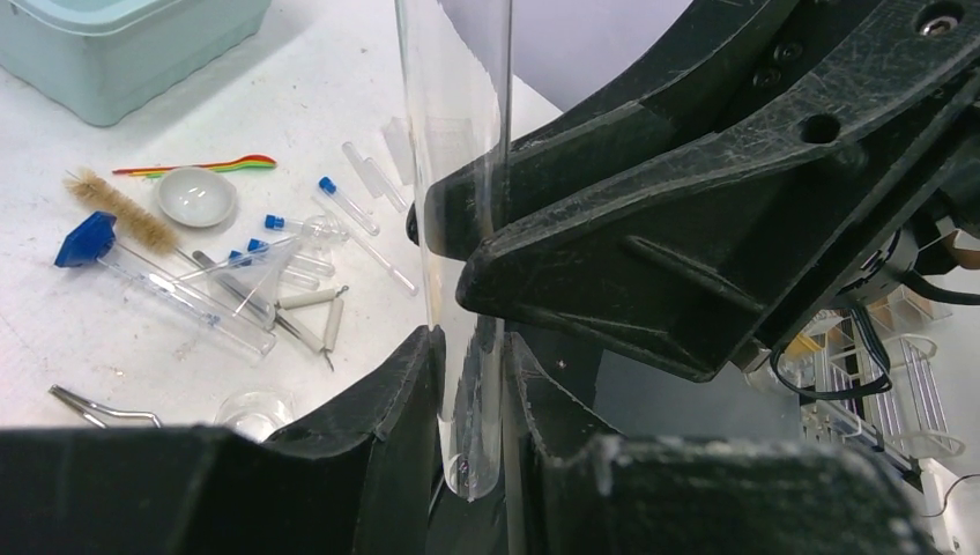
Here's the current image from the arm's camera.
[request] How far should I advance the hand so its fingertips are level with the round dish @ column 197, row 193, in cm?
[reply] 27.8cm
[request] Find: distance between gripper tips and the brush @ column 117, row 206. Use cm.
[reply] 42.7cm
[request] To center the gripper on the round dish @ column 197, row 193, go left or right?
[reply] left
